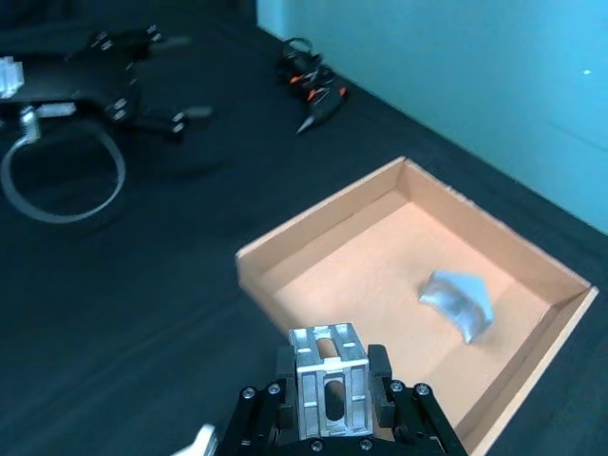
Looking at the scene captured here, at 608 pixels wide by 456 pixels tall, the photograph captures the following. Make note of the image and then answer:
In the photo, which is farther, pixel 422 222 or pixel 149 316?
pixel 422 222

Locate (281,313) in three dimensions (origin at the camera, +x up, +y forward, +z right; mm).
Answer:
(-61, 269, -16)

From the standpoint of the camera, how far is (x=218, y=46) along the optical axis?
589 mm

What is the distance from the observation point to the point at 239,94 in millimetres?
503

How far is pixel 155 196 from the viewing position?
0.366 meters

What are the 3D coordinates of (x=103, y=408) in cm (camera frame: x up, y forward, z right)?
(-11.7, 24.0, -13.0)

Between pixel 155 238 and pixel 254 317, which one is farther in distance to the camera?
pixel 155 238

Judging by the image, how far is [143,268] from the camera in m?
0.311

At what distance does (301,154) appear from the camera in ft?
1.415

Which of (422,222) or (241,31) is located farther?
(241,31)

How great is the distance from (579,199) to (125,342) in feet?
2.394

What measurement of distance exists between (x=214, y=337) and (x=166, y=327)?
0.037 m

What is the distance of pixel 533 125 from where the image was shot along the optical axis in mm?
650

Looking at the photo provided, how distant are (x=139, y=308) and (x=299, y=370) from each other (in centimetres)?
18.9

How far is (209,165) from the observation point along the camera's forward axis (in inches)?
15.88

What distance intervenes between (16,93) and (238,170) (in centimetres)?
19.7

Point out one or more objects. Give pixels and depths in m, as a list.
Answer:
- held angle iron (328, 385): 0.151 m

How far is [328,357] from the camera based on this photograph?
0.159 m
